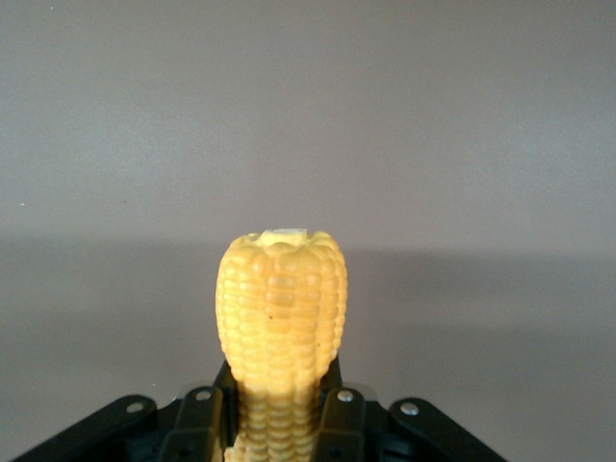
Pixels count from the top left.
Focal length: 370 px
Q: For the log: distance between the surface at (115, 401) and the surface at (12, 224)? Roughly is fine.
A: 254 millimetres
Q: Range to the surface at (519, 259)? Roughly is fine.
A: 273 millimetres
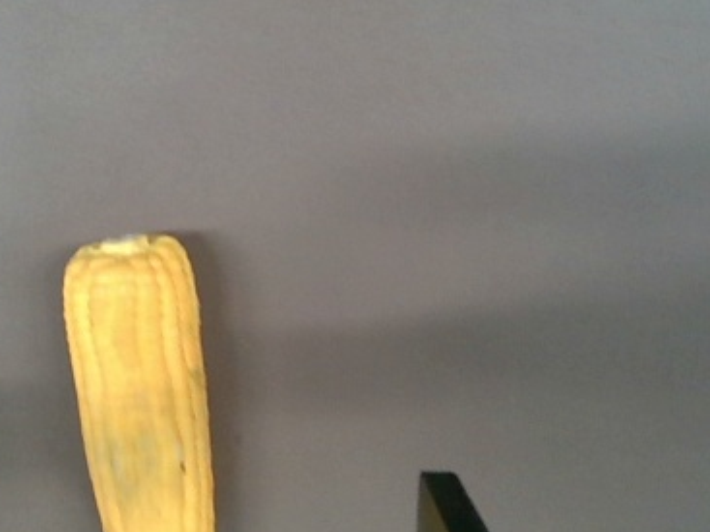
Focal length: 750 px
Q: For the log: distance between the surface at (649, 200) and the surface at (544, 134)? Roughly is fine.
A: 51 millimetres
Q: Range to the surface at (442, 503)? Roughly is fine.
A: 138 millimetres
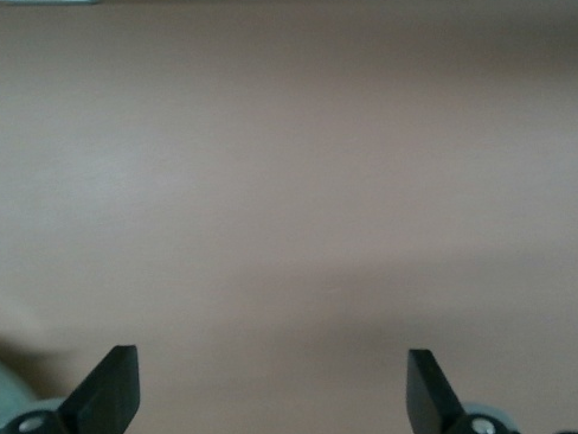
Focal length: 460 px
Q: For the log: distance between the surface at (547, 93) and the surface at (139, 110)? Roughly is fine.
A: 415 millimetres
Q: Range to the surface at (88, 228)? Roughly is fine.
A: 431 millimetres
